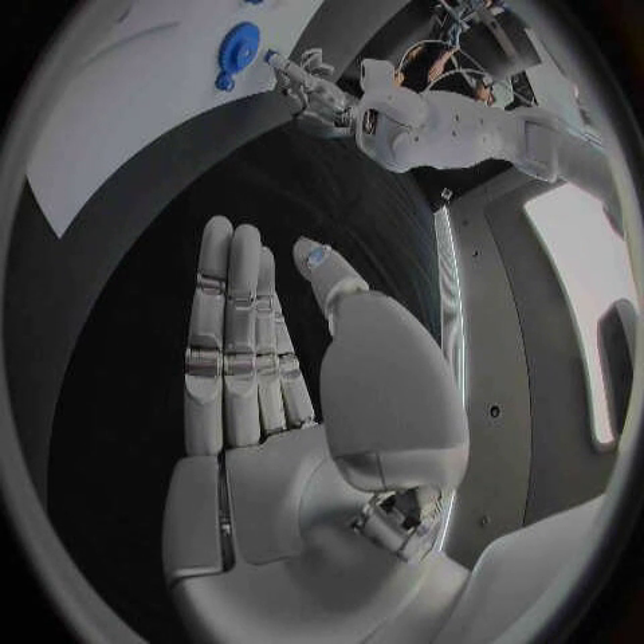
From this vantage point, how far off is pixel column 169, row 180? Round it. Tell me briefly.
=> The depth of pixel column 169, row 180 is 20 cm.
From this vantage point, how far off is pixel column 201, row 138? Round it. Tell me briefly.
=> The depth of pixel column 201, row 138 is 20 cm.
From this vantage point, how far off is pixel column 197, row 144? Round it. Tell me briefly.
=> The depth of pixel column 197, row 144 is 20 cm.
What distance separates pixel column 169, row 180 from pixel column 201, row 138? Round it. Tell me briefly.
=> The real-world distance between pixel column 169, row 180 and pixel column 201, row 138 is approximately 8 cm.
